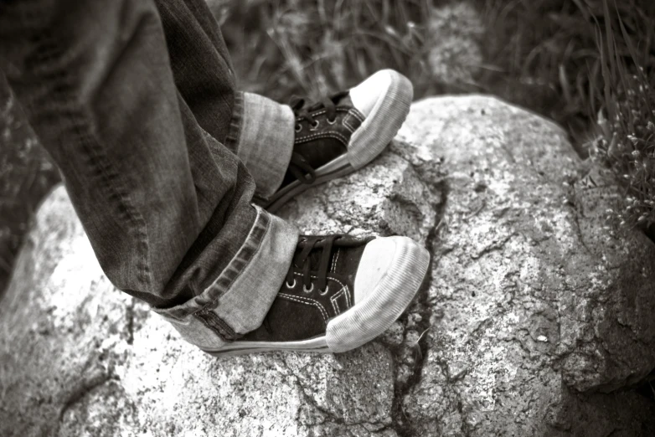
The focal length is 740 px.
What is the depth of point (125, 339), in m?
0.84
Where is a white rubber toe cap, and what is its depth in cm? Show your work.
Pixel: (379, 291)
Edge pixels: (337, 352), (414, 241)
Size in pixels = sqrt((414 - 337)^2 + (352 - 241)^2) = 135 px
Physical size: about 12.3 cm
Distance from the camera = focal length * physical size / size in pixels = 740 * 12.3 / 135 = 67.4 cm
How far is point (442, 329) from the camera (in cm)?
77.2
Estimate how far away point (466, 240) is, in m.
0.82
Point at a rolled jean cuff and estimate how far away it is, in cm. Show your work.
Pixel: (239, 286)
Edge pixels: (190, 341), (292, 226)
Size in pixels = sqrt((292 - 190)^2 + (341 - 226)^2) = 154 px
Physical size: about 14.6 cm
Distance from the camera = focal length * physical size / size in pixels = 740 * 14.6 / 154 = 70.2 cm
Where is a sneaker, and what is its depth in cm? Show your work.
Pixel: (337, 295)
Edge pixels: (212, 354), (426, 250)
Size in pixels = sqrt((426 - 212)^2 + (354 - 250)^2) = 238 px
Physical size: about 22.7 cm
Distance from the camera = focal length * physical size / size in pixels = 740 * 22.7 / 238 = 70.6 cm
